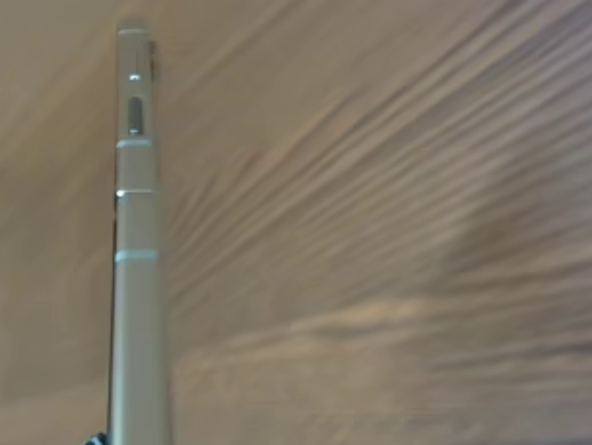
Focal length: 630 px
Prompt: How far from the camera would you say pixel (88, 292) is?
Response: 56.6 cm from the camera.

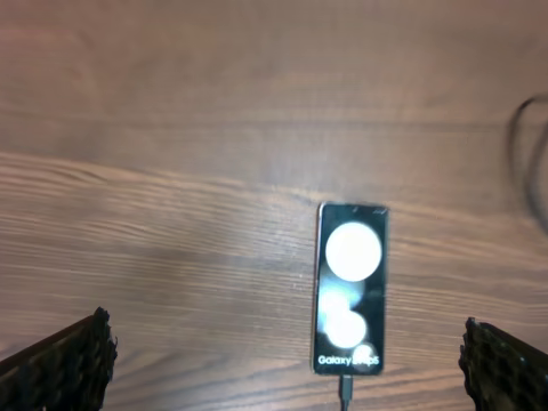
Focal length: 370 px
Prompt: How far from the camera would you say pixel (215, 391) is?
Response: 33.8 cm from the camera.

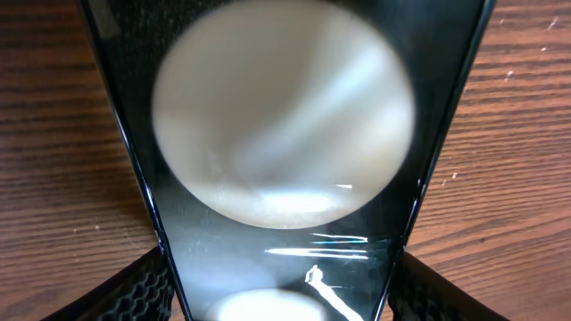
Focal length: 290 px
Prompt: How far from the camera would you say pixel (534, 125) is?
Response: 9.5 cm from the camera.

